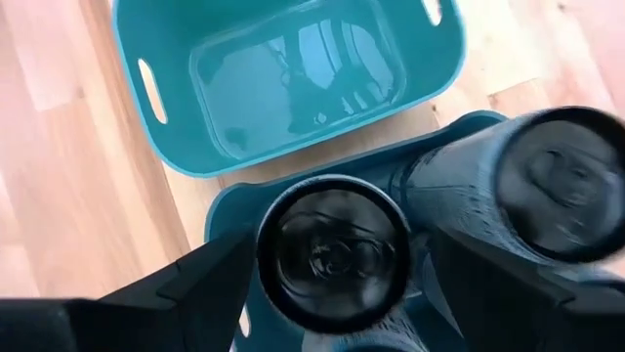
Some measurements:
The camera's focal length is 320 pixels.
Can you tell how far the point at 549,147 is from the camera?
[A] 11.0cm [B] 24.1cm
A
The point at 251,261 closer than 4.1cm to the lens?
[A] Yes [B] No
B
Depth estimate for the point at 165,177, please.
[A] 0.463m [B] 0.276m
B
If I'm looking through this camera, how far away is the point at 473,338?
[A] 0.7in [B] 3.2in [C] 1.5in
B
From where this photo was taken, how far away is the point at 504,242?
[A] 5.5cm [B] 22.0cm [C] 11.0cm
C
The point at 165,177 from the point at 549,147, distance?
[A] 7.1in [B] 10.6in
B
